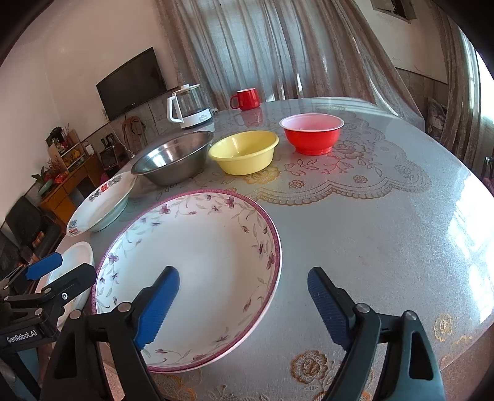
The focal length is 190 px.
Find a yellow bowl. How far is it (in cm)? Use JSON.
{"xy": [246, 156], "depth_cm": 24.9}
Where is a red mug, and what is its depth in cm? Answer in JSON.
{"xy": [247, 98], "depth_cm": 65.5}
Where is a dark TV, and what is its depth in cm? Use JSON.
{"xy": [138, 81], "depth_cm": 152.8}
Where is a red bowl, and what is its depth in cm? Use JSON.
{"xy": [312, 133], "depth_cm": 25.3}
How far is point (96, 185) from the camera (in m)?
2.251
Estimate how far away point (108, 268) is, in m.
0.180
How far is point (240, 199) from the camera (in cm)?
20.4
